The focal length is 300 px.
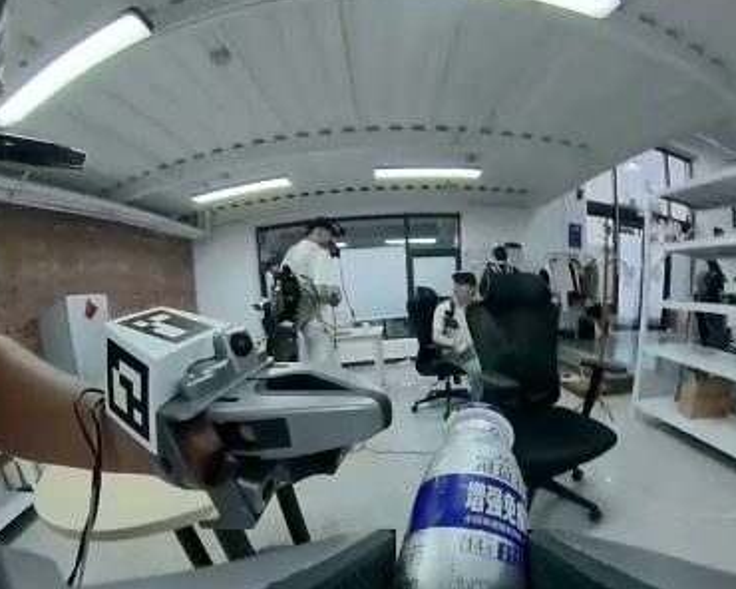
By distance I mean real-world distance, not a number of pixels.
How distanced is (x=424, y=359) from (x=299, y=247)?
140.7cm

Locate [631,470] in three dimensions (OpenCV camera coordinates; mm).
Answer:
(1515, 973, 1106)

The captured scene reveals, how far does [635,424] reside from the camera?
1610 mm

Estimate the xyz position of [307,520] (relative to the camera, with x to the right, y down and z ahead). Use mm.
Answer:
(-393, 1134, 1341)

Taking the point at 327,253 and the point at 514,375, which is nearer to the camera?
the point at 514,375

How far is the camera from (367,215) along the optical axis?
5518 millimetres

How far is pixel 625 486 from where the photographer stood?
3.273 ft

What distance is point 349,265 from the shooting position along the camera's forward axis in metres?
5.571

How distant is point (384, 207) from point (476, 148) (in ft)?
7.206

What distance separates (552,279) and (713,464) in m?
4.219

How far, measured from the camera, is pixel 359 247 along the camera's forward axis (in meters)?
5.557

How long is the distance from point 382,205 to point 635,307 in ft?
18.825

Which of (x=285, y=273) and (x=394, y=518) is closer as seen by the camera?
(x=394, y=518)

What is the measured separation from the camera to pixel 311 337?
226.4 centimetres

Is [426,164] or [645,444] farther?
[426,164]

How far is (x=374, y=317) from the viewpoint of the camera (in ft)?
18.147

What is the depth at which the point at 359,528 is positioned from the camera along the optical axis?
1219 mm

